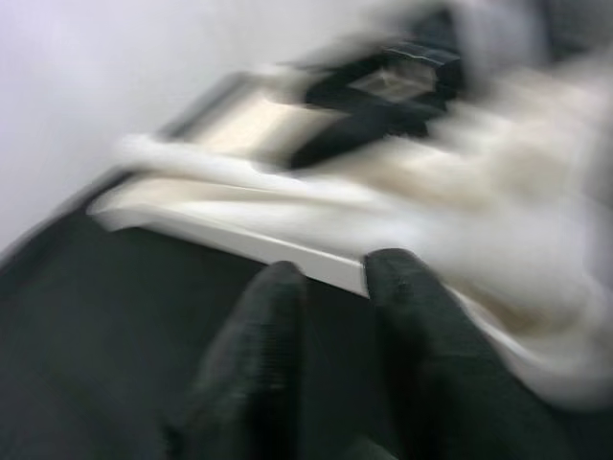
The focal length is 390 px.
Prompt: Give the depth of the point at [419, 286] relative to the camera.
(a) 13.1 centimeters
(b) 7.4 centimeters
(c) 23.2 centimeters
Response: (b) 7.4 centimeters

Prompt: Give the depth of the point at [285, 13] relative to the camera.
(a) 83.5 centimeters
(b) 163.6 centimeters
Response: (a) 83.5 centimeters

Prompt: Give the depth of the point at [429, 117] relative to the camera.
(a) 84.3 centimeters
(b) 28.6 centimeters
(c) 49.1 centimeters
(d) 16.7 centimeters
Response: (d) 16.7 centimeters

